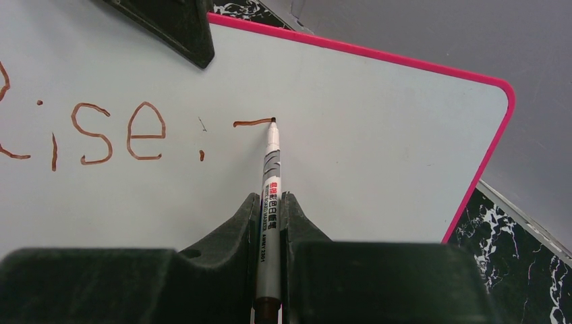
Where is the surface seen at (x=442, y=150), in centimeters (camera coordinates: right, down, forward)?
(12.5, -1.1, 23.4)

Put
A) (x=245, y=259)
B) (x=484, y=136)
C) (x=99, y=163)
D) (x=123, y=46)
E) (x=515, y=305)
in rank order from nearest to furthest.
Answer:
1. (x=245, y=259)
2. (x=123, y=46)
3. (x=99, y=163)
4. (x=484, y=136)
5. (x=515, y=305)

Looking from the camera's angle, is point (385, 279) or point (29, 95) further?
point (29, 95)

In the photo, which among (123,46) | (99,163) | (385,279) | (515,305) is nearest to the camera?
(385,279)

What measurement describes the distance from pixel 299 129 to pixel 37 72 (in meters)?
0.166

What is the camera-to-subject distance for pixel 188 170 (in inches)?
8.35

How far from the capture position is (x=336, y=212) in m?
0.245

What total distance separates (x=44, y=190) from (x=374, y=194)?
245 mm

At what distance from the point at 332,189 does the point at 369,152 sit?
1.62 inches

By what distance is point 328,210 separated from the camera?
0.243 meters

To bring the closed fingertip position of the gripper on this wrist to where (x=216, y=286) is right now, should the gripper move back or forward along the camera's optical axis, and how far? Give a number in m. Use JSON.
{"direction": "back", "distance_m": 0.099}

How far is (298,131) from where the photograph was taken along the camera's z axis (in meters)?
0.212

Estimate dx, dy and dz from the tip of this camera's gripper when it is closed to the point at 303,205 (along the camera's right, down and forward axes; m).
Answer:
(0.021, 0.015, 0.088)

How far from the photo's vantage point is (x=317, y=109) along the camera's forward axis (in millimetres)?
206

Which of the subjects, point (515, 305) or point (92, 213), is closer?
point (92, 213)

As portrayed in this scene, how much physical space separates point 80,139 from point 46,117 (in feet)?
0.074

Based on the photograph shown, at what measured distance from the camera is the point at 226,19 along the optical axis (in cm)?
17.6

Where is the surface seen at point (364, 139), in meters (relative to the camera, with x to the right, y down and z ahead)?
(0.058, -0.019, 0.221)

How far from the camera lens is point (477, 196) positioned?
500mm

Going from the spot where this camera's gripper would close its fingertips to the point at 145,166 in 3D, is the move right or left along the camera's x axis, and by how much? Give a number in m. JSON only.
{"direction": "left", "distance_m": 0.093}

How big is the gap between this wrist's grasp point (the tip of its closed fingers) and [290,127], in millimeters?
75

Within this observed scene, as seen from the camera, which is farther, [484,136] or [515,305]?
[515,305]

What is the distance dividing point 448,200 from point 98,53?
286 mm

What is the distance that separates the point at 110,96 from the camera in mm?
185

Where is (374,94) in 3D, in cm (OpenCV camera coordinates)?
(6.2, -5.0, 20.7)

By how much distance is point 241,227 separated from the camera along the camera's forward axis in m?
0.097

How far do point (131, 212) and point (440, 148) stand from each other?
0.245 metres
